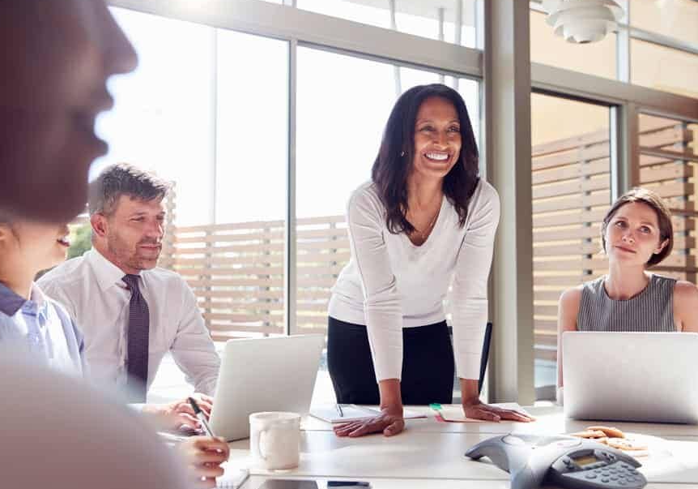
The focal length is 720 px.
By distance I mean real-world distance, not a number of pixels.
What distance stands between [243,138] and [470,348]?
193 centimetres

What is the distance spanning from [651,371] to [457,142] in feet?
2.61

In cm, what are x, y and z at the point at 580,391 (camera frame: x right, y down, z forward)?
(55, 35, 174)

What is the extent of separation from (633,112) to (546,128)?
90 cm

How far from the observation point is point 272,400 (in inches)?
61.5

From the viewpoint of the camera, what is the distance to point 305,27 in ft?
12.3

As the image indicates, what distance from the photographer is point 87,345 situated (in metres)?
2.00

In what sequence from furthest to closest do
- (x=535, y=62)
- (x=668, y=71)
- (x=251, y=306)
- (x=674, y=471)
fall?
(x=668, y=71)
(x=535, y=62)
(x=251, y=306)
(x=674, y=471)

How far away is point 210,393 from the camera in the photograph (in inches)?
79.6

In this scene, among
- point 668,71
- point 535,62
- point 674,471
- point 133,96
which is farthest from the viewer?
point 668,71

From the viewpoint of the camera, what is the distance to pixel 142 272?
7.07ft

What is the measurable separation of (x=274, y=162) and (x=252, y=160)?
0.14 m

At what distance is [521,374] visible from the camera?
14.3 feet

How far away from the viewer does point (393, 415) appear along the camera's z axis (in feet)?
5.46

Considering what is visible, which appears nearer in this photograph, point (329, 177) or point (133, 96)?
point (133, 96)

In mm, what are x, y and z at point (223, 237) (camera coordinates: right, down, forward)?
(-609, -36, 3473)

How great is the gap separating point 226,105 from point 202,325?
1560mm

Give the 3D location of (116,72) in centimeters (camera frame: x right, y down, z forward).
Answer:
(-7, -5, 22)

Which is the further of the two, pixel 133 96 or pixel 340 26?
pixel 340 26

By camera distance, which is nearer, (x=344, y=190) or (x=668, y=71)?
(x=344, y=190)

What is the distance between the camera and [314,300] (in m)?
3.81

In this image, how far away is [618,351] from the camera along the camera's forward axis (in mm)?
1673

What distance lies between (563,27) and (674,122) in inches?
95.9
